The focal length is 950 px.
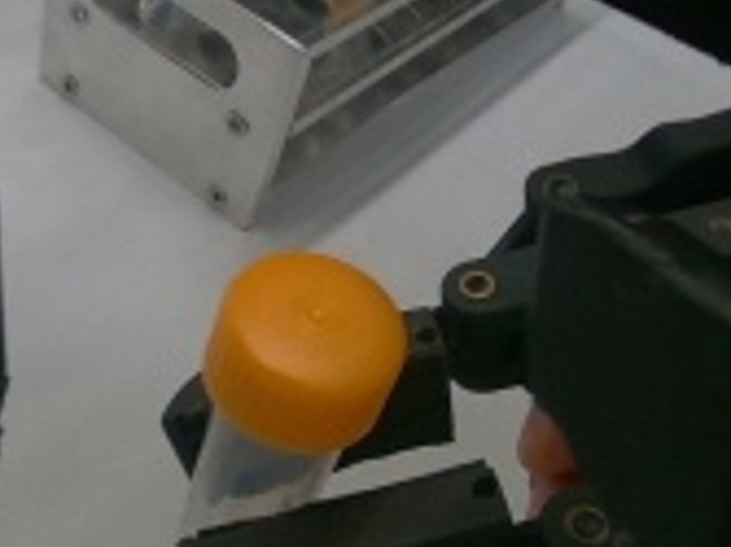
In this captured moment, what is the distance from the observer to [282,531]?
0.12 metres

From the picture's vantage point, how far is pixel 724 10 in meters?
0.90

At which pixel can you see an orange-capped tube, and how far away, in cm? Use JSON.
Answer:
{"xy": [264, 461], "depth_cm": 11.7}

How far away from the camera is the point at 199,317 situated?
0.28 meters

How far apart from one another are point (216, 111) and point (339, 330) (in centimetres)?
18.8

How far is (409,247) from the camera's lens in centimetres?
32.8

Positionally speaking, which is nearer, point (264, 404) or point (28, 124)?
point (264, 404)

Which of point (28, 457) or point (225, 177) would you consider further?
point (225, 177)

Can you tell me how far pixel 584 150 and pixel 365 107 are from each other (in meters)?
0.11

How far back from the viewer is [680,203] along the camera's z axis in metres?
0.16

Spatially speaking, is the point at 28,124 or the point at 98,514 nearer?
the point at 98,514

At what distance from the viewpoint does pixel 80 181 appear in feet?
0.99

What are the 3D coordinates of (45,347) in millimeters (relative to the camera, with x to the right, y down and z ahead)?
(-89, 21, 254)

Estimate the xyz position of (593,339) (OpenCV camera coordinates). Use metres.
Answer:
(0.021, 0.006, 0.096)

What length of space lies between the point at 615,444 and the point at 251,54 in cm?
19.9

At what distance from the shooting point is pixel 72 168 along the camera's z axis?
304 mm

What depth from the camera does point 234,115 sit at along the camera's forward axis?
0.933ft
